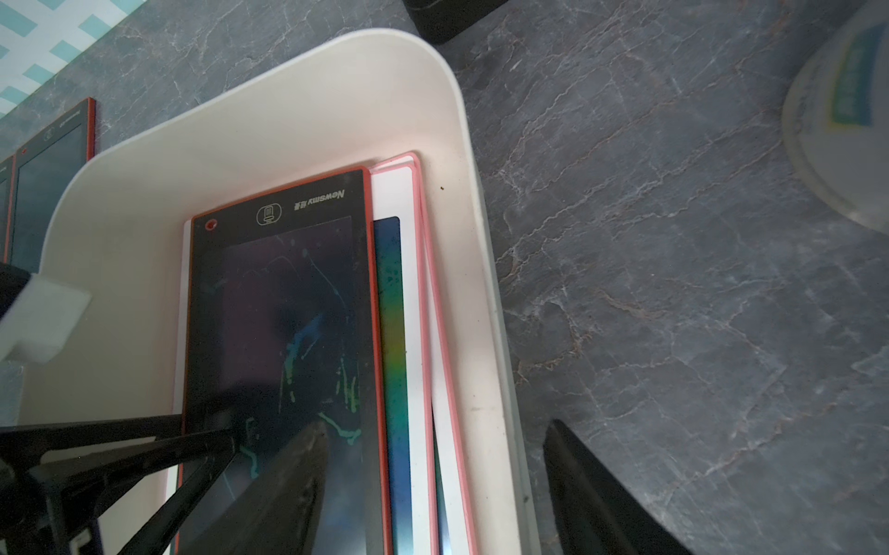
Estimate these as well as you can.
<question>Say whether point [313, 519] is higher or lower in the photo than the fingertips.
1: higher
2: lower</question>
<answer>2</answer>
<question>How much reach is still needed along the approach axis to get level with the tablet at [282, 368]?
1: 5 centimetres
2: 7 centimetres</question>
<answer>2</answer>
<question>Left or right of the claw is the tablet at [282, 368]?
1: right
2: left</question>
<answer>2</answer>
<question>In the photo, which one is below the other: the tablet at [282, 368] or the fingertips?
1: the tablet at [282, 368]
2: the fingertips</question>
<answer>2</answer>
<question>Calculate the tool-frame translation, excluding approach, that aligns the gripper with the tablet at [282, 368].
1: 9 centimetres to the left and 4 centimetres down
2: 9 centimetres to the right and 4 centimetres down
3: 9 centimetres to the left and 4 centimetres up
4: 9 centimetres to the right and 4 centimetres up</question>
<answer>1</answer>
